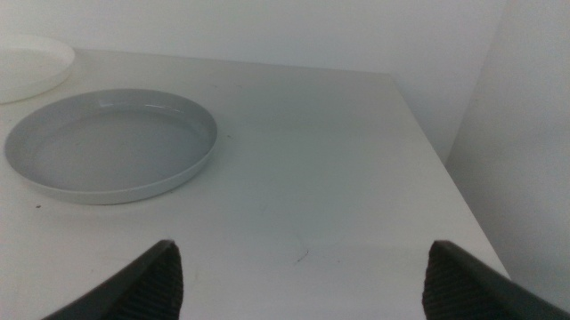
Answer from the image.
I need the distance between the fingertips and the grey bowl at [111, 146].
0.334 meters.

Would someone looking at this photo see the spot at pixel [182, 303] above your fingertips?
No.

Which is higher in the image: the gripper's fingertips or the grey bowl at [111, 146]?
The grey bowl at [111, 146].

